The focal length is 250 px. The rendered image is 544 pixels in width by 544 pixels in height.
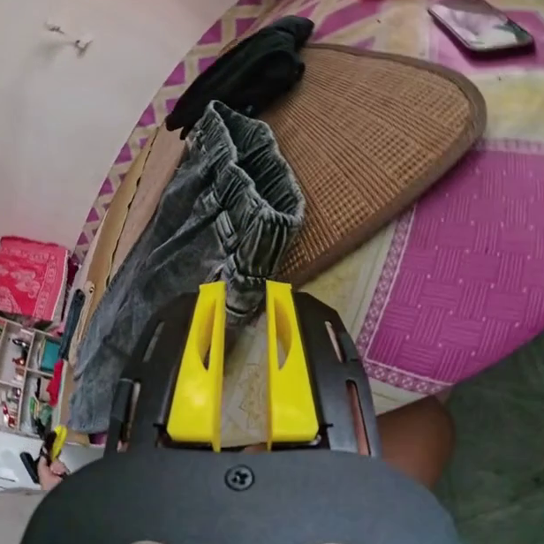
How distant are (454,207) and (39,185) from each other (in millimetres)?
3237

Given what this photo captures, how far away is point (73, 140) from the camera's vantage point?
1.723 metres

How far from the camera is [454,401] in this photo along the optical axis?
0.161 meters

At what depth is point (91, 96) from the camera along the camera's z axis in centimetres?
150.0

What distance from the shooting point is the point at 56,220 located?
2268 millimetres

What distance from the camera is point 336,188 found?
0.978ft

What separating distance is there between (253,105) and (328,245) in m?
0.420

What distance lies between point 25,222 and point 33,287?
817 mm

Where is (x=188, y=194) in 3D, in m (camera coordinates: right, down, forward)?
(-0.176, -0.167, 0.508)

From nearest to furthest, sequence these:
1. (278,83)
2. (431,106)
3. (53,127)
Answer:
(431,106)
(278,83)
(53,127)

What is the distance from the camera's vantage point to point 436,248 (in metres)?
0.206

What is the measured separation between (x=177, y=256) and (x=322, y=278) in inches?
11.94

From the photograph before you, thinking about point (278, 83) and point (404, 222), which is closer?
point (404, 222)

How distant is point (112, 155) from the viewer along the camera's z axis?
6.487 feet

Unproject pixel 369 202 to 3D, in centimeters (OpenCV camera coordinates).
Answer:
(10.6, -7.5, 26.0)

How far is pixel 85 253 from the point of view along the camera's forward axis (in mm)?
2718

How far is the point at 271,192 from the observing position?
0.364m

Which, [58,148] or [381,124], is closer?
[381,124]

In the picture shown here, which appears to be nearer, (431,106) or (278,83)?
(431,106)

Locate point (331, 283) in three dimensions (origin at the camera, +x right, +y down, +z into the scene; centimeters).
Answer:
(6.5, 1.2, 27.2)

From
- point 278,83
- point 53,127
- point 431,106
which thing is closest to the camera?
point 431,106

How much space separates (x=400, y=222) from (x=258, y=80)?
444 mm

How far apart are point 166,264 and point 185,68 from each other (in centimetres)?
197.3
